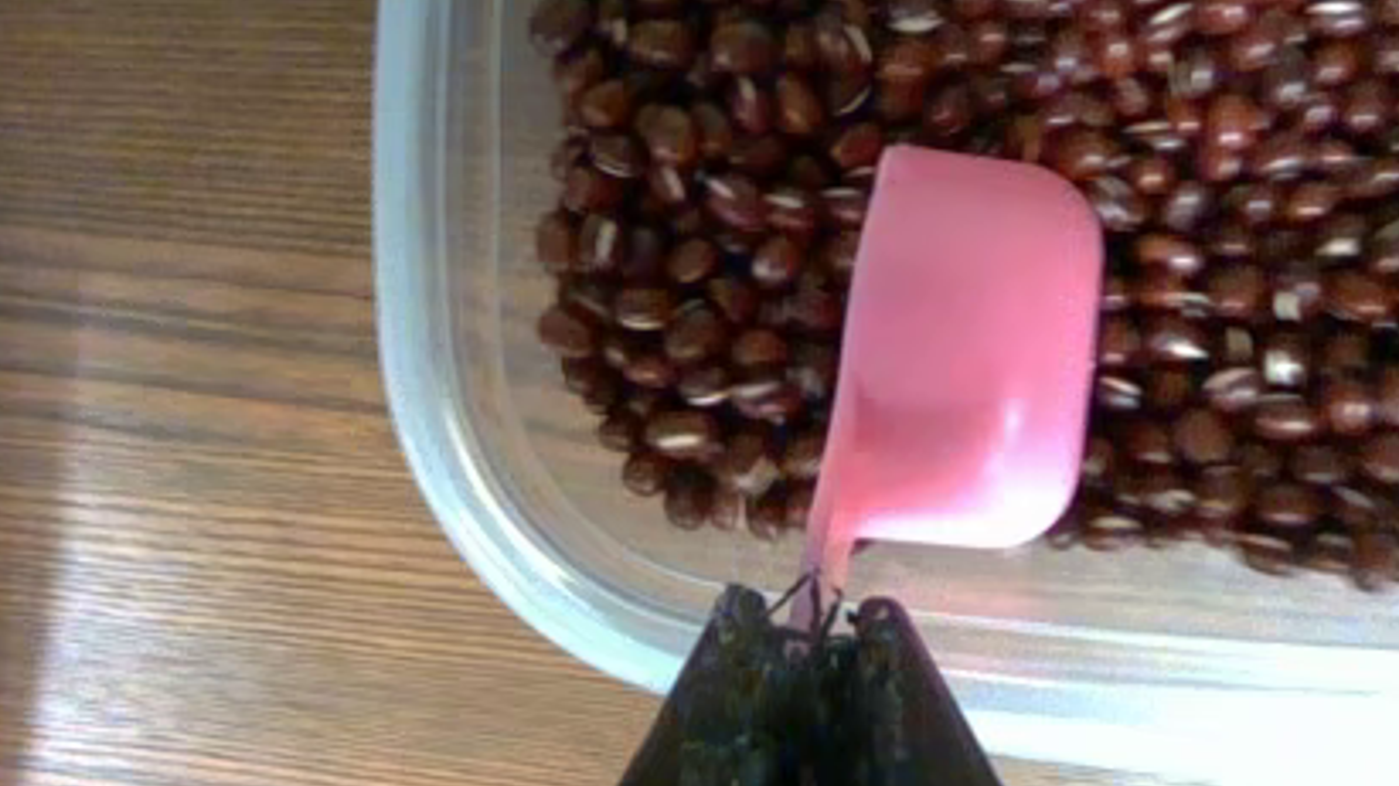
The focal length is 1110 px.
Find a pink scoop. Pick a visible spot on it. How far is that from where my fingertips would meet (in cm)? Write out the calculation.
Where the fingertips would meet: at (829, 652), depth: about 9.5 cm
Pink scoop: at (951, 471), depth: about 11.0 cm
Forward = object depth - fingertip depth = 11.0 - 9.5 = 1.5 cm
Right of the fingertips: about 1.2 cm
Down from the fingertips: about -1.3 cm
Total distance = sqrt(forward^2 + right^2 + down^2) = sqrt(1.5^2 + 1.2^2 + (-1.3)^2) = 2.3 cm
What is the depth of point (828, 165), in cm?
13.5
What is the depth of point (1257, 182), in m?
0.136
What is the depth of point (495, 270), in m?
0.127
